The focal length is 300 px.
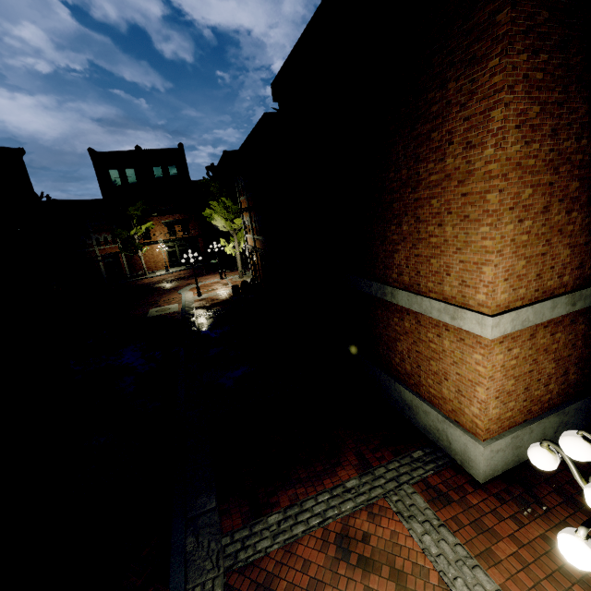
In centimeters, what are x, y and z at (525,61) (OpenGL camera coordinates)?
(321, 326, -412)

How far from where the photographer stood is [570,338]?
236 inches

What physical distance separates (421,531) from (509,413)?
9.16ft

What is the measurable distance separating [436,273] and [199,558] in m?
6.82

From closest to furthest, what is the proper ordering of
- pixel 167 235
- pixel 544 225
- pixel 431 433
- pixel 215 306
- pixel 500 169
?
pixel 500 169, pixel 544 225, pixel 431 433, pixel 215 306, pixel 167 235

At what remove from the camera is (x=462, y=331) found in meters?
5.68

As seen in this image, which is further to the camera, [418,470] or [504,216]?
[418,470]

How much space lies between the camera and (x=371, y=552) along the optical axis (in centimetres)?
495

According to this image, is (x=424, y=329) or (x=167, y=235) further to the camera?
(x=167, y=235)

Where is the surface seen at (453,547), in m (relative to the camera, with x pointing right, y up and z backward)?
(2.61, -4.14, -4.86)

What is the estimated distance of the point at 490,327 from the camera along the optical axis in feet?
16.3

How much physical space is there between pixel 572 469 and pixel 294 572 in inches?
174

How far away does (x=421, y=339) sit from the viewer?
681cm

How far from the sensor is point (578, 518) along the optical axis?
5.07 metres

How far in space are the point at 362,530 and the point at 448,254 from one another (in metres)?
5.29

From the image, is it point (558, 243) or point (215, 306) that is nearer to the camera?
point (558, 243)

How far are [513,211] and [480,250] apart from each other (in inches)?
29.0

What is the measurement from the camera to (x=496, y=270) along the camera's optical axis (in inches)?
190

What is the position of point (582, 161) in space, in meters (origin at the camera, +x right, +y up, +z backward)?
(4.81, 2.26, -4.96)

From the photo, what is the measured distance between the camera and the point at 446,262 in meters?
5.68

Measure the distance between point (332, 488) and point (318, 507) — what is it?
51 cm

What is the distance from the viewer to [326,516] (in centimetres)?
560

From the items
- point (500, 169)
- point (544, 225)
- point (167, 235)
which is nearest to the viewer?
point (500, 169)
